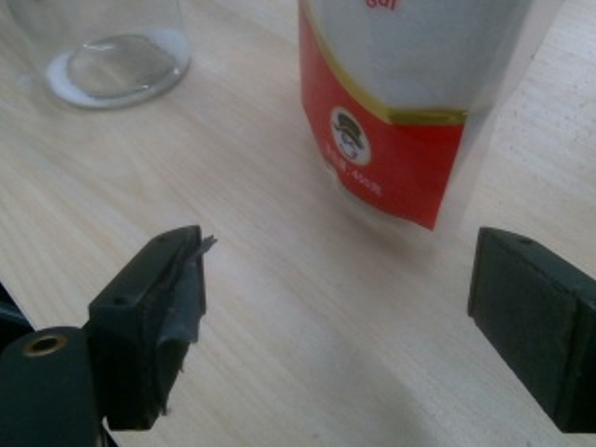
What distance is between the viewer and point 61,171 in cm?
19.4

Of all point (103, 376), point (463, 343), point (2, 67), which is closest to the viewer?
point (103, 376)

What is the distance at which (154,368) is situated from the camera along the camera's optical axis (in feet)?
0.227

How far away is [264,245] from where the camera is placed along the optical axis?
16.9 centimetres

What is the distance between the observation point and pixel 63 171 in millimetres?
194

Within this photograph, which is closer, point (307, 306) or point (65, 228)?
point (307, 306)

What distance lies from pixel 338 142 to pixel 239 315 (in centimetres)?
7.3

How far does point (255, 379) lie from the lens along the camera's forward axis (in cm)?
13.9

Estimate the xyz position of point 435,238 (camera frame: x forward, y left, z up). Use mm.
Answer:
(170, -56, -6)

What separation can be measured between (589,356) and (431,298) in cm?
8.8

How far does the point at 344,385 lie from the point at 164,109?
0.527ft

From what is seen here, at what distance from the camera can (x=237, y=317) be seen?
0.152m

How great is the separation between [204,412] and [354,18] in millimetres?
126

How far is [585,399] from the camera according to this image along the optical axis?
6.9 centimetres

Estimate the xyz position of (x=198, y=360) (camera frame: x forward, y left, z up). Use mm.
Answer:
(143, 34, -46)

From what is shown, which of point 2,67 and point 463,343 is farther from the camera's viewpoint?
point 2,67

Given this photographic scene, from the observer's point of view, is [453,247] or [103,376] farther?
[453,247]

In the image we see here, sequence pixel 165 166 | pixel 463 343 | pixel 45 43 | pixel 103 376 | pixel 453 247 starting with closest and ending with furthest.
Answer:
pixel 103 376
pixel 463 343
pixel 453 247
pixel 165 166
pixel 45 43

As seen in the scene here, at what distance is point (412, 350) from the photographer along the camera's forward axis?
0.472 ft

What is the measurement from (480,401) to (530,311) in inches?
2.73

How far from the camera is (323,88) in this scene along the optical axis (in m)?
0.153

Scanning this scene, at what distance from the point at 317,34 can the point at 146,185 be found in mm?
99

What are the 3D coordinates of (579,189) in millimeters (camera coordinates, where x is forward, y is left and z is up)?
(184, -124, 15)
